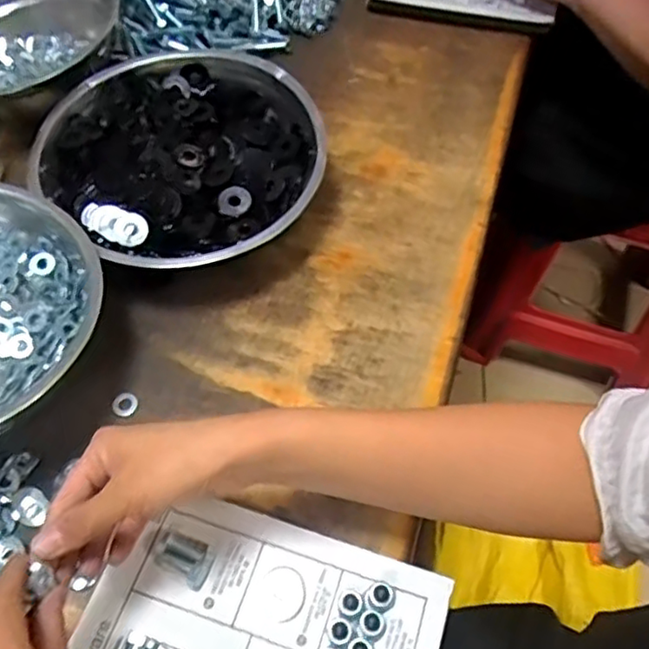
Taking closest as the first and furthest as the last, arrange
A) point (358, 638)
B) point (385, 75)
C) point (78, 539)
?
point (78, 539) → point (358, 638) → point (385, 75)

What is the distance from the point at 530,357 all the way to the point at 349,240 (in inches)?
36.04

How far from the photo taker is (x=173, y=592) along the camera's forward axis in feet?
1.418

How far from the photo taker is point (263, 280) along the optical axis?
58.0 centimetres

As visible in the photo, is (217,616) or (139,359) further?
(139,359)

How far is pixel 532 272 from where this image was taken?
3.769 feet

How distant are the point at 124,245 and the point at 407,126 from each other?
32.9 centimetres

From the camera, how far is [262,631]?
421 millimetres

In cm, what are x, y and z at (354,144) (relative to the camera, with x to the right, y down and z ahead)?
(3.2, -19.0, 67.9)

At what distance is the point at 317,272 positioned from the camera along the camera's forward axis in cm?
58.5

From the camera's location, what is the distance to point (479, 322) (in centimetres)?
128.0

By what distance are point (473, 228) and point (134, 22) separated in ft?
1.532

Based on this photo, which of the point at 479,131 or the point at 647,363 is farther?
the point at 647,363

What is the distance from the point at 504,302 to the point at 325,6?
65.1 centimetres

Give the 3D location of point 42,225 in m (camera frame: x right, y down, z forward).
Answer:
(-0.234, -0.082, 0.535)

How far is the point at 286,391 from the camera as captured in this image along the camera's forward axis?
0.519 m

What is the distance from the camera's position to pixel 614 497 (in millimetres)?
364

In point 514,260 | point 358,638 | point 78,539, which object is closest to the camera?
point 78,539

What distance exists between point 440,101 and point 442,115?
0.078 feet

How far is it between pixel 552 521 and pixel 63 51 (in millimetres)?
682

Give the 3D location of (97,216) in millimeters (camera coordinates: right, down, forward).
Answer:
(-198, -94, 563)

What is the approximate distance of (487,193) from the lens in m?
0.637

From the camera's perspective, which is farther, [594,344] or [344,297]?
[594,344]
